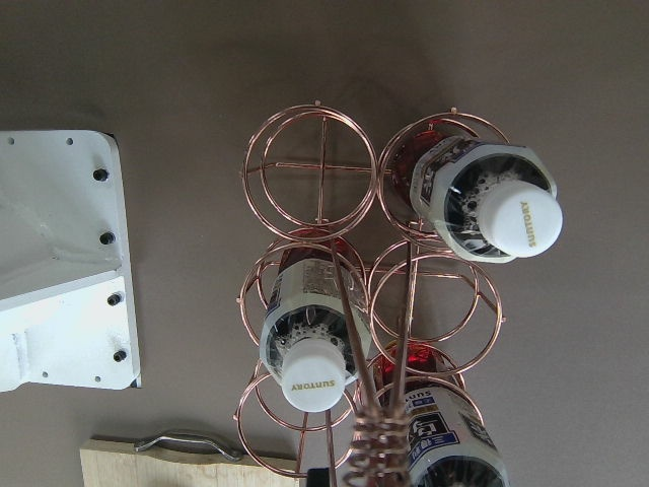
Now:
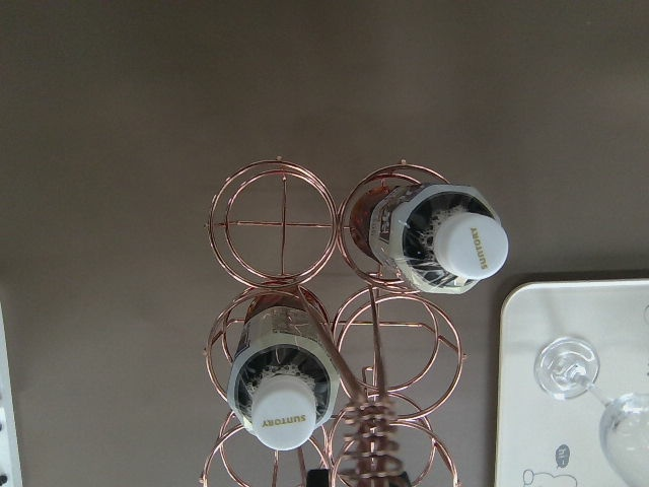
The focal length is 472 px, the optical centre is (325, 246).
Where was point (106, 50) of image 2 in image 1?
out of view
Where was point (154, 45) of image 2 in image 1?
out of view
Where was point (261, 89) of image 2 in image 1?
out of view
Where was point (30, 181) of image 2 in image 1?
[155, 14]
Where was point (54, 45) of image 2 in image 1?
out of view
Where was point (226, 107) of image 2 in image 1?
out of view
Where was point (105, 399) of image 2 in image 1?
[232, 279]
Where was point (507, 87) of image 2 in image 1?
out of view
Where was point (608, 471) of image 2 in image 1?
out of view
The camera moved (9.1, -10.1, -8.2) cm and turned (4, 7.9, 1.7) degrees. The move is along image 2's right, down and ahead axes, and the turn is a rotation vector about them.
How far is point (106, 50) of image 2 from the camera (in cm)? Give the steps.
Match in image 1: out of view, so can't triangulate
Depth ≈ 45.6 cm
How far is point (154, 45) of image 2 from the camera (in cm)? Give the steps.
Match in image 1: out of view, so can't triangulate
Depth ≈ 45.5 cm
